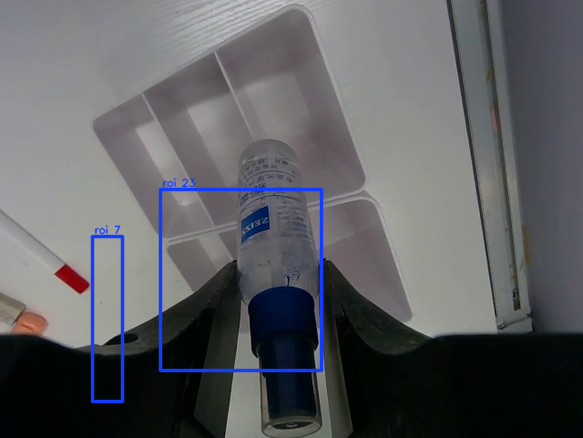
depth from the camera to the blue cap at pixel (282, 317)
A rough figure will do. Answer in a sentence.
The picture puts the blue cap at pixel (282, 317) at a depth of 11 cm.
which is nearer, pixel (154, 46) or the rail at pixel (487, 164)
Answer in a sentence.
Looking at pixel (154, 46) and the rail at pixel (487, 164), what sits nearer the lens is pixel (154, 46).
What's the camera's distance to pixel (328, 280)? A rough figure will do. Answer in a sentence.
Looking through the camera, pixel (328, 280) is about 12 cm away.
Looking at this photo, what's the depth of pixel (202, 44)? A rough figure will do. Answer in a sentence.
The distance from the camera to pixel (202, 44) is 28 cm.
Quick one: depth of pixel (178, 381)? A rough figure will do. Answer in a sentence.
Measured from the camera, pixel (178, 381) is 7 cm away.
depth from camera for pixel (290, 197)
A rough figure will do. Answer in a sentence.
In camera coordinates, pixel (290, 197) has a depth of 15 cm.
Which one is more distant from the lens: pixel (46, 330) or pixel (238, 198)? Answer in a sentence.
Looking at pixel (46, 330) and pixel (238, 198), the one further back is pixel (46, 330).
